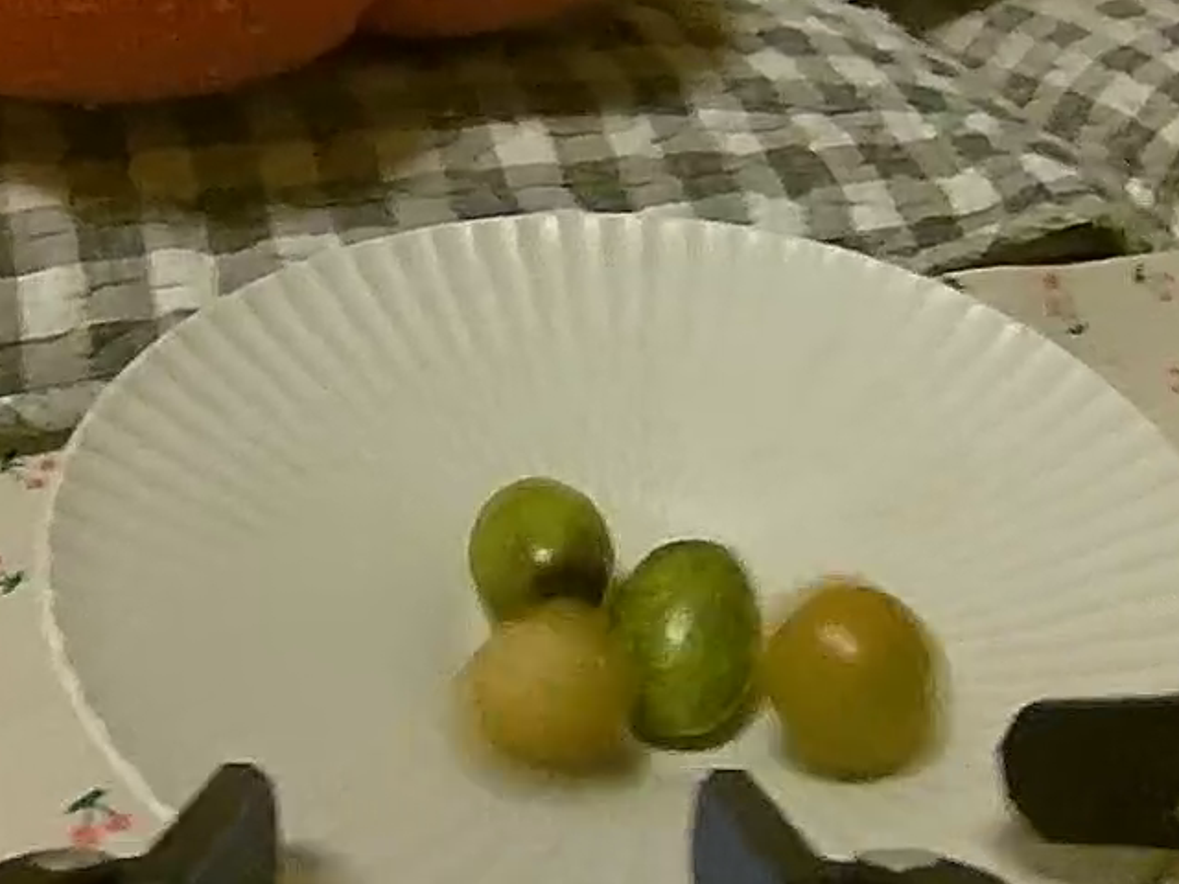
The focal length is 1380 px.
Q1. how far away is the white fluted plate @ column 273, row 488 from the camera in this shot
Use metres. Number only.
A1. 0.258

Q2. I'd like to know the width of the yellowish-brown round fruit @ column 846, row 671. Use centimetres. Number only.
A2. 2.6

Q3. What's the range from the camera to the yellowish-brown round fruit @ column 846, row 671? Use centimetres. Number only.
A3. 20.3

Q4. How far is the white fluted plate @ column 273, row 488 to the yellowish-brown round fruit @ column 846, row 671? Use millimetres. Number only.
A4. 113

